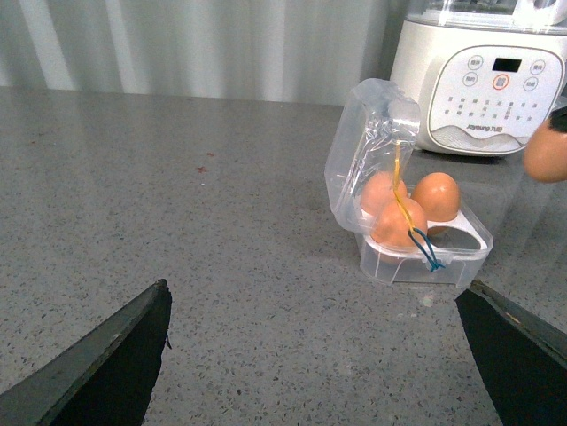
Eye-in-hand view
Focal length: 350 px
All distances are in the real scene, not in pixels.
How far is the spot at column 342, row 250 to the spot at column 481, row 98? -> 30.5 cm.
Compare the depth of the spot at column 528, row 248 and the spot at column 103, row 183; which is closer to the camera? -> The spot at column 528, row 248.
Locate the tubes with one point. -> Not in view.
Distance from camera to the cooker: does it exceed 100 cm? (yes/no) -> No.
